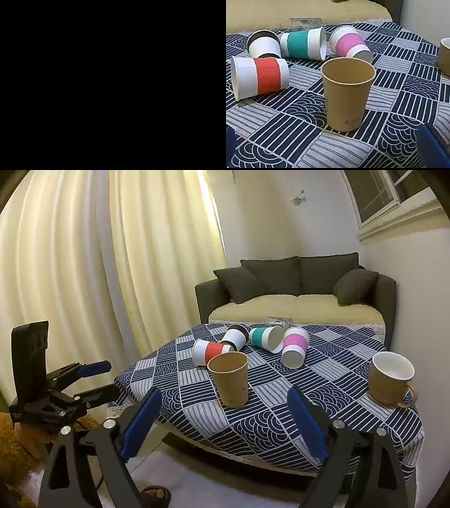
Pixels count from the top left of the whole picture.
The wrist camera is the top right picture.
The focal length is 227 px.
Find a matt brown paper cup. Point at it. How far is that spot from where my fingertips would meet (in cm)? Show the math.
Where the fingertips would meet: at (327, 122), depth ≈ 13.1 cm
Matt brown paper cup: at (346, 97), depth ≈ 27.1 cm
Ahead = object depth − fingertip depth = 27.1 − 13.1 = 14.0 cm
Right of the fingertips ≈ 2.4 cm
Down from the fingertips ≈ 0.6 cm
Straight-line distance = √(ahead² + right² + down²) = √(14.0² + 2.4² + 0.6²) = 14.2 cm
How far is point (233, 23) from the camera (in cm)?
90.7
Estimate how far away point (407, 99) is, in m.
0.373
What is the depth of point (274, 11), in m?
1.024
